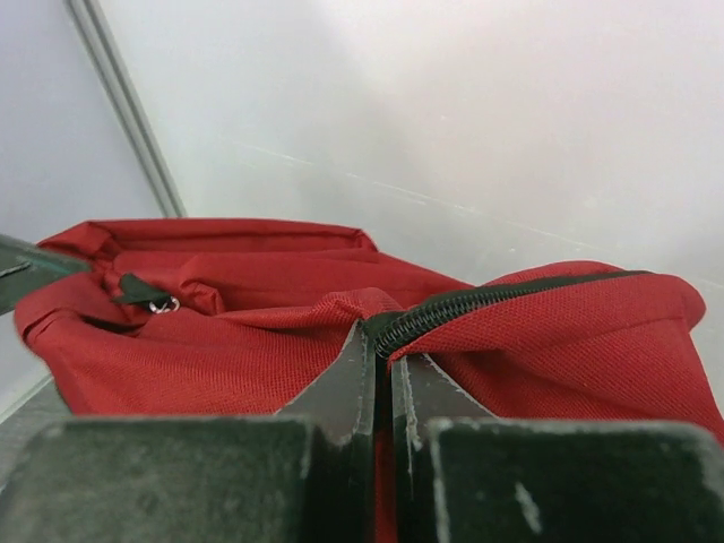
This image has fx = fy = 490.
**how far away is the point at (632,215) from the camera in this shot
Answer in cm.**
46.1

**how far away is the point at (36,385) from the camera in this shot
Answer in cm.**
73.0

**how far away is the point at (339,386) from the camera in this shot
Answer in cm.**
9.2

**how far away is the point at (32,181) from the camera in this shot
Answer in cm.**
69.7

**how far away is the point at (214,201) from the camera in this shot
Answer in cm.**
83.1

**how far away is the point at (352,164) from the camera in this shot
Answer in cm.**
61.6

